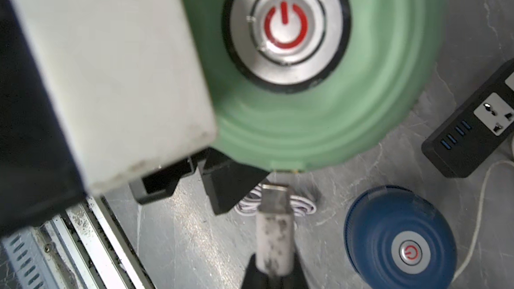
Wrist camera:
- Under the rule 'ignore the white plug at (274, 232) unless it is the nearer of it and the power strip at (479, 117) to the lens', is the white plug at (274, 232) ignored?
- No
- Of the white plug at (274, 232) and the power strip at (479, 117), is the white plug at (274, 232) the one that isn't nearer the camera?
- No
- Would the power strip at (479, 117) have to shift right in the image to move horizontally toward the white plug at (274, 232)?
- No
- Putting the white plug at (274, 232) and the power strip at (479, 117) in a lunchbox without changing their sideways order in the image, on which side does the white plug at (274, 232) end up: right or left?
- Left
